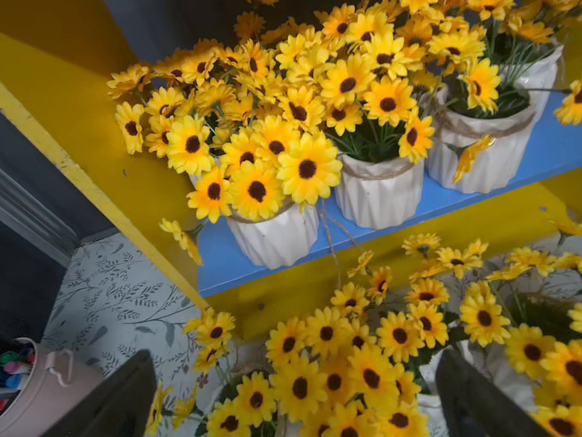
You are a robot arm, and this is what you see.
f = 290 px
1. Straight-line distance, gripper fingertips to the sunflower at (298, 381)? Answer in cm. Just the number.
12.0
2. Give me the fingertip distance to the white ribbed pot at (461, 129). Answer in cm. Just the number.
24.6
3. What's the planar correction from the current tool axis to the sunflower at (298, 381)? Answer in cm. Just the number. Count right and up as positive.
(0.3, -10.4)
